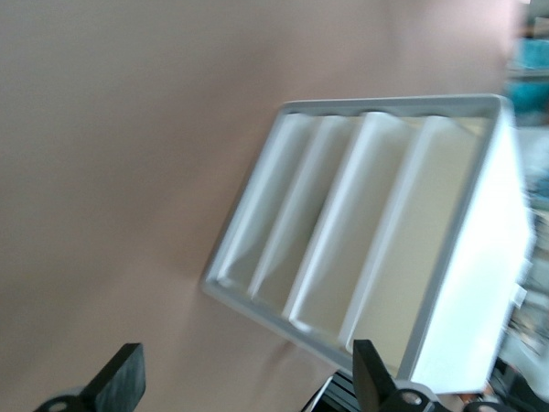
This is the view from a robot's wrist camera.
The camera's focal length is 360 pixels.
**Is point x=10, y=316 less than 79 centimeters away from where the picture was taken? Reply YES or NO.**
YES

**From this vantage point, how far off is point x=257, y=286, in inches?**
The camera is 16.4 inches from point x=257, y=286.

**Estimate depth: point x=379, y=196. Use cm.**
Around 39.4 centimeters.

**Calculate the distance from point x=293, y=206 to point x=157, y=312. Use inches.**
8.5 inches

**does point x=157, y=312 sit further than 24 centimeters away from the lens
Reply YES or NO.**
YES

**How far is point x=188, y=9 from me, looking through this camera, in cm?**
It's roughly 39.2 centimeters from the lens.

